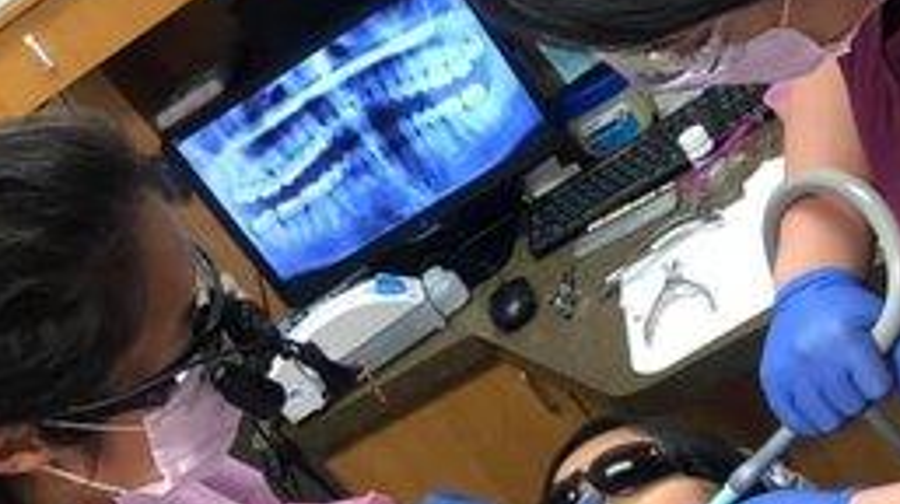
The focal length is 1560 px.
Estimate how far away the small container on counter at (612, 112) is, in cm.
260.2
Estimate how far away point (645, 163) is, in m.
2.424
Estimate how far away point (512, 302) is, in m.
2.377
